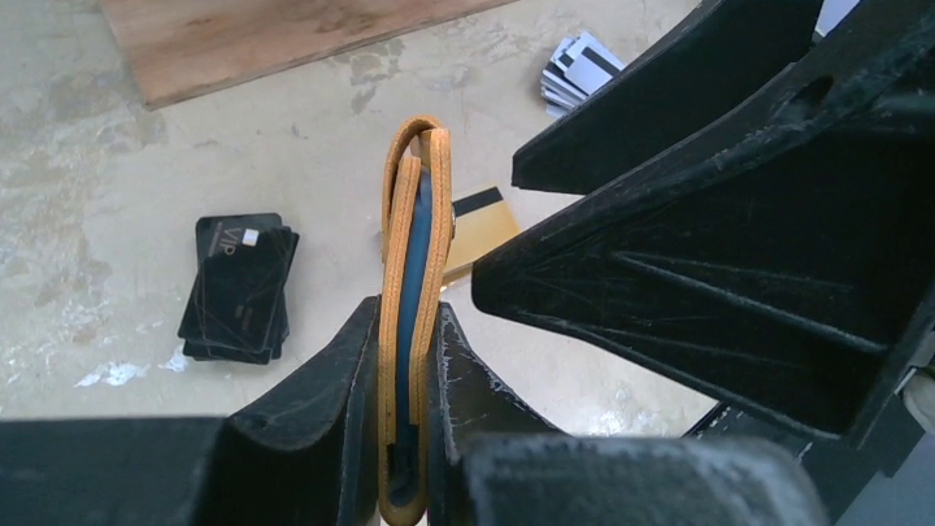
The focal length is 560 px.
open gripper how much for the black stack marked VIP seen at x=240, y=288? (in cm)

5.8 cm.

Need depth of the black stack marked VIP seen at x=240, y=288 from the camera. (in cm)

36.5 cm.

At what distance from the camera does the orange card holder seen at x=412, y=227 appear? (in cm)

10.5 cm.

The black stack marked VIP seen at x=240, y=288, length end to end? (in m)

0.098 m.

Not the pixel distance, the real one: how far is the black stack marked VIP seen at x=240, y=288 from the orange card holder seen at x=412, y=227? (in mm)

292 mm.

